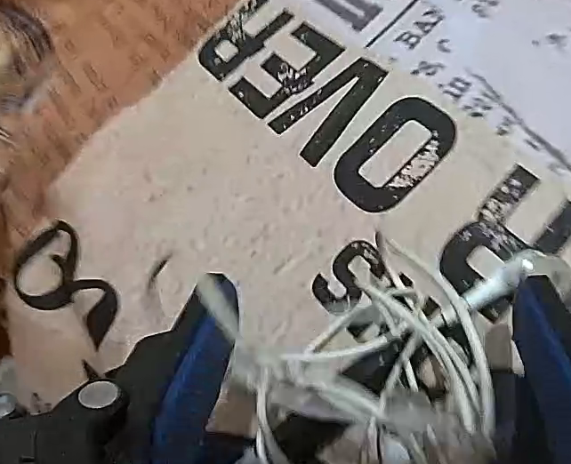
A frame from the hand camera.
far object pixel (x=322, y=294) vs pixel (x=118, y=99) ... pixel (x=118, y=99)
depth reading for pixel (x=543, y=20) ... 162 mm
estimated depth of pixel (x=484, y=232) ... 148 mm
